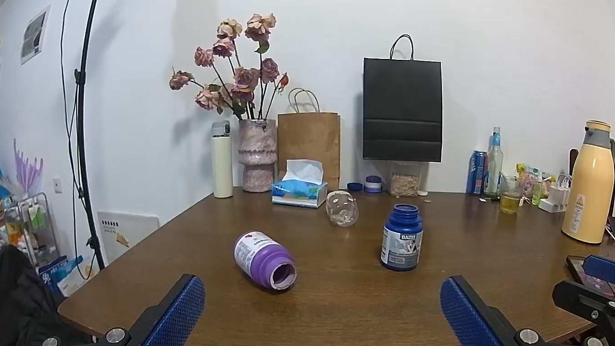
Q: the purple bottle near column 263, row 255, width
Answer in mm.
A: It's about 62 millimeters across.
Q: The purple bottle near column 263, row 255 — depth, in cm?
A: Depth: 35.2 centimeters.
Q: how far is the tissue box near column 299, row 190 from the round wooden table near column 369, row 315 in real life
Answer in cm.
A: Just about 46.9 centimeters.
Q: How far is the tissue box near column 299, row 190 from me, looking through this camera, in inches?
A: Maybe 29.3 inches.
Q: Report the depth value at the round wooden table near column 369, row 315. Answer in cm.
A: 31.7 centimeters from the camera.
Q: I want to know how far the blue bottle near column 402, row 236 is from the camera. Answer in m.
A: The camera is 0.407 meters from the blue bottle near column 402, row 236.
